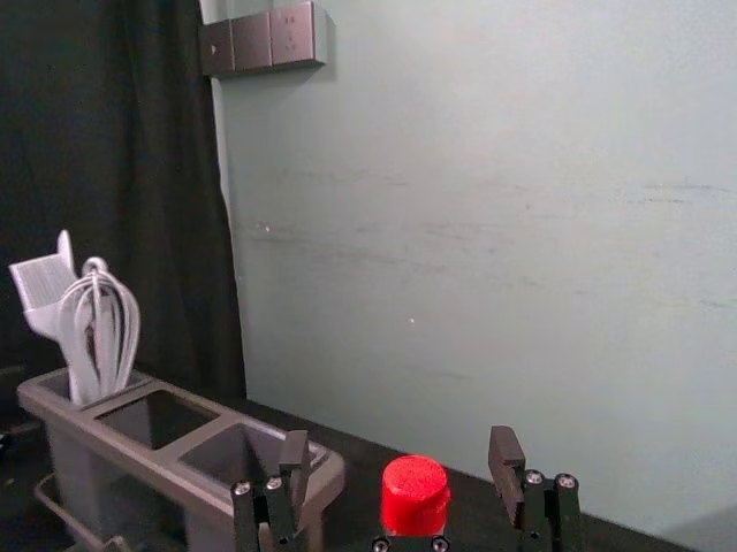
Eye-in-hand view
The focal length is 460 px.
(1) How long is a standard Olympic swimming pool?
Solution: A standard Olympic swimming pool is 50 metres long.
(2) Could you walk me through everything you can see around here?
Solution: A grey divided holder sits on a dark surface at the left, with a white whisk and a white brush-like utensil standing in one of its compartments. A red rounded object is between the dark gripper fingers at the bottom. Behind them are a pale wall with a row of switch or socket panels and a black curtain.
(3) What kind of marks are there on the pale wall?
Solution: The wall has faint dark horizontal scuffs and a few small light specks.
(4) Distance of point (77, 174) from camera < 40 inches? Yes or no?
Solution: Yes.
(5) For this image, determine the depth of the cap at (415, 495).
Solution: About 7.7 inches.
(6) is the camera less than 65 inches away from point (80, 30)
Yes or no?
Solution: Yes.
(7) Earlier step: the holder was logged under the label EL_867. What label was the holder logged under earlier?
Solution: It was logged under the label EL_867.
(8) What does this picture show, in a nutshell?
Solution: It shows a robot gripper's view of a red rounded object near a grey utensil holder, with a pale wall and a black curtain behind.
